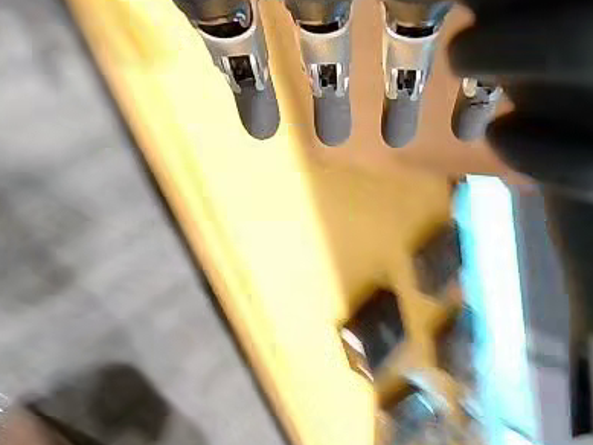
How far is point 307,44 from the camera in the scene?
0.462ft

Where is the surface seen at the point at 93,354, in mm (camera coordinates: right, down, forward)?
(-261, 172, 656)

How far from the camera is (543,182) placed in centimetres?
5.8

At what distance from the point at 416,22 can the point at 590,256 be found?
0.08m

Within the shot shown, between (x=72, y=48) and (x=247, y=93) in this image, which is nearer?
(x=247, y=93)

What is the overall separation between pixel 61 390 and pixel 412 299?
1.691ft

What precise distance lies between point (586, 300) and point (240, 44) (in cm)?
10.7

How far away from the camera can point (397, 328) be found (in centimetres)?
72.3

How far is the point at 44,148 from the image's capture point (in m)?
0.56

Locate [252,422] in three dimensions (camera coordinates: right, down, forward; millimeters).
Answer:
(-79, 375, 897)

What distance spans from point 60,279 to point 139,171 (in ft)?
0.52

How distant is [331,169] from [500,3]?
0.54 m

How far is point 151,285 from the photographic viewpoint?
689mm

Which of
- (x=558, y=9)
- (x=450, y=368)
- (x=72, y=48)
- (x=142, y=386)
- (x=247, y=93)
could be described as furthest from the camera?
(x=450, y=368)

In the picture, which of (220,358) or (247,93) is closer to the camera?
(247,93)

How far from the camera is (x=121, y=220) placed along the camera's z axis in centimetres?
63.9

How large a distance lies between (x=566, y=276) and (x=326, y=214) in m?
0.55

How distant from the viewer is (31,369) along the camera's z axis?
611mm

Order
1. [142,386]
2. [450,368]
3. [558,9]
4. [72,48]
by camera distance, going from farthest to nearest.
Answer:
[450,368], [142,386], [72,48], [558,9]

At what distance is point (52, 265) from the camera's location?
600mm

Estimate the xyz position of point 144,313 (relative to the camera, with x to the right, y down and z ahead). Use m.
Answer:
(-0.210, 0.127, 0.692)

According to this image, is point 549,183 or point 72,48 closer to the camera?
point 549,183

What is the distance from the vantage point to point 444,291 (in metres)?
0.82
